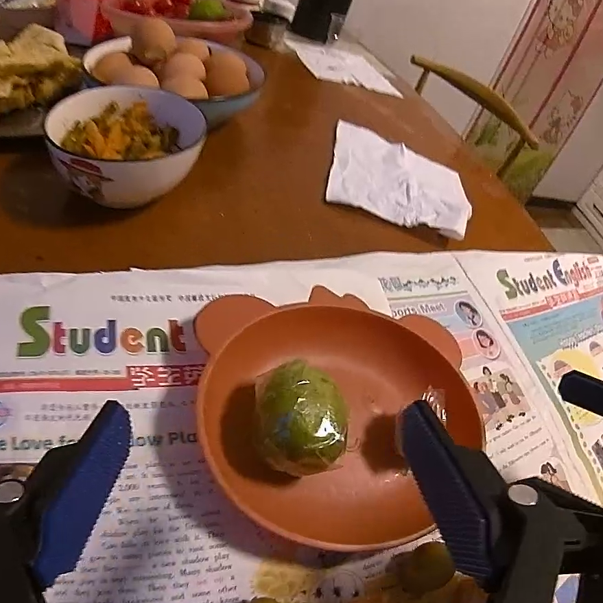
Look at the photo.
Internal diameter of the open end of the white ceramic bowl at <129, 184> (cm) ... 10.9
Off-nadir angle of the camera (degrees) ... 43
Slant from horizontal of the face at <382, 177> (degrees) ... 5
